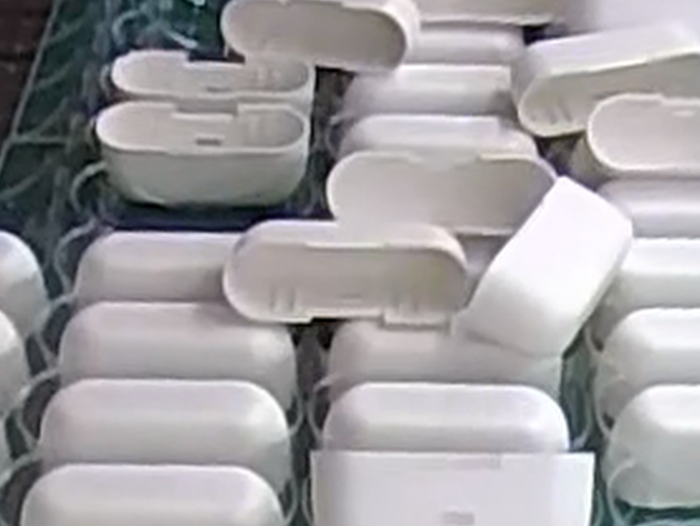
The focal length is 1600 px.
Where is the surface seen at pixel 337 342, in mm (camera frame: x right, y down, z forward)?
(-3, 22, 434)

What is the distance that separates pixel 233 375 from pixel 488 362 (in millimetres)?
68

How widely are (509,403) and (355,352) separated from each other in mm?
46

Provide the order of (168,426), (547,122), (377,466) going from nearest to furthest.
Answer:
(377,466) < (168,426) < (547,122)

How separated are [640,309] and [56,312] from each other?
0.16 metres

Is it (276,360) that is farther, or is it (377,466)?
(276,360)

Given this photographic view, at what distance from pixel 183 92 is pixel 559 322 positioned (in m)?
0.16

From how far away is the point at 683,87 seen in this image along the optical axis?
493mm

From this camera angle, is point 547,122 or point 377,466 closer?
point 377,466

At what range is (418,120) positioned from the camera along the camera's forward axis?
0.51 meters

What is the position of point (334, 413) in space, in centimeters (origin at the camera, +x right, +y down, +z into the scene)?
(-0.4, 3.9, 41.4)

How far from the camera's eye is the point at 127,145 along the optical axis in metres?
0.50

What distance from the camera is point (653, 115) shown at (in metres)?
0.48

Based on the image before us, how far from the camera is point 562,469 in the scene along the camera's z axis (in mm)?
362

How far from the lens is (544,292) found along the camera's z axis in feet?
1.38

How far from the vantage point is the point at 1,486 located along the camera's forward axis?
0.40 metres

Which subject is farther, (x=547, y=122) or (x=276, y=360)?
(x=547, y=122)

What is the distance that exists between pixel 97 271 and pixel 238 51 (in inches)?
4.47

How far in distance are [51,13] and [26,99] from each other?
6.1 centimetres

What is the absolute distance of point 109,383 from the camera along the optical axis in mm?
420

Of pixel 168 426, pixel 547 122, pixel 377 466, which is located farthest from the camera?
pixel 547 122

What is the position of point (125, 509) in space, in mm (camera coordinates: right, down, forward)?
(-54, 59, 387)

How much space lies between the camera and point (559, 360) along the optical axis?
0.42 metres
